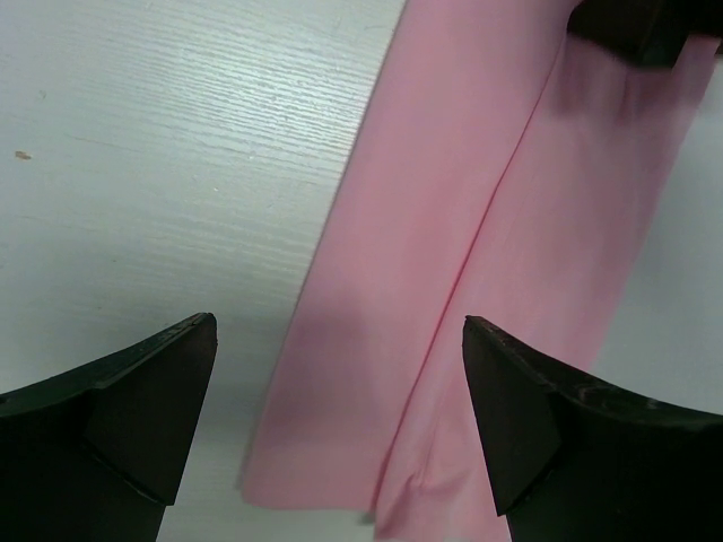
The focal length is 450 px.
In which lateral direction, left or right, does the pink cloth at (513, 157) sit relative to the gripper?
Going by the photo, right.
how far do the fingers have to go forward to get to the pink cloth
(Unit: mm) No need to be exact.
Approx. 141 mm.
